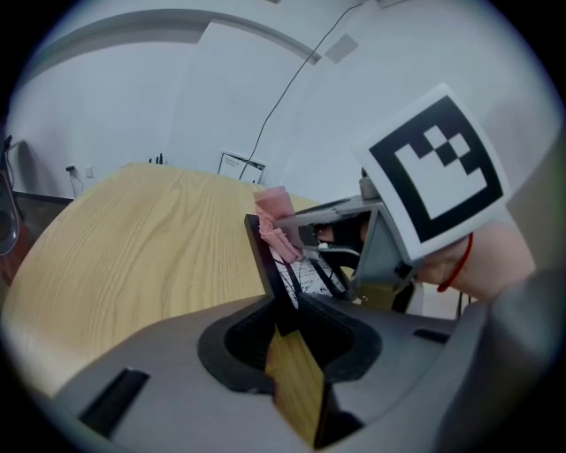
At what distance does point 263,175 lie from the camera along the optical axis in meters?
0.893

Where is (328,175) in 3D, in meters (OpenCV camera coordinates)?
(0.177, -0.204, 0.499)

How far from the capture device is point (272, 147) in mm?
796

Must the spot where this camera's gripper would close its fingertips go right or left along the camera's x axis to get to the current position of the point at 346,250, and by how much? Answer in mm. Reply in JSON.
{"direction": "right", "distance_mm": 49}

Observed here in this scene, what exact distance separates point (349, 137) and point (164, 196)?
0.570 meters

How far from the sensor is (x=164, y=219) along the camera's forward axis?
0.131m

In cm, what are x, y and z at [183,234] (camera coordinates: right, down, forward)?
(-11.4, 0.8, 13.1)

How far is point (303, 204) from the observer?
366 millimetres

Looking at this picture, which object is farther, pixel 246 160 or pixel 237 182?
pixel 246 160

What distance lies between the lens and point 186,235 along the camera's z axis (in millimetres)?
131

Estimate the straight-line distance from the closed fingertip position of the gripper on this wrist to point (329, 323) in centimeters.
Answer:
6.0

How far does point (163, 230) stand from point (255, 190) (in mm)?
217

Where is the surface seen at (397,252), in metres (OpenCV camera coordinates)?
(0.083, 0.019, 0.079)

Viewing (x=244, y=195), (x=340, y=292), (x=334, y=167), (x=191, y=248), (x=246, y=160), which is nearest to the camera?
(x=191, y=248)

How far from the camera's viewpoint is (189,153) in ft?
2.209

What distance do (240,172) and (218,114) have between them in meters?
0.377

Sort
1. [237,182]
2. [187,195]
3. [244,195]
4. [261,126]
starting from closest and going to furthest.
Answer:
[187,195] → [244,195] → [237,182] → [261,126]

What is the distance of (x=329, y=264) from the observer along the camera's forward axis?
0.180 meters

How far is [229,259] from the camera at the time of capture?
13.6cm

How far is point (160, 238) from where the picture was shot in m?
0.112

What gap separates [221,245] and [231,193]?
141 mm

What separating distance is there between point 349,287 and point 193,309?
175 millimetres

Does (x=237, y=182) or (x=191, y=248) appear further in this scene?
(x=237, y=182)

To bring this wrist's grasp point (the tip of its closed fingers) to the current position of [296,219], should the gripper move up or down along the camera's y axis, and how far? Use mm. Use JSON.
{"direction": "up", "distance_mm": 60}

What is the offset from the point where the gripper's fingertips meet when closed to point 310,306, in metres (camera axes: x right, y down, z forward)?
(0.007, -0.008, -0.042)

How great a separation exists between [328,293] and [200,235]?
0.163 metres

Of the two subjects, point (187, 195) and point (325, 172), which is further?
point (325, 172)
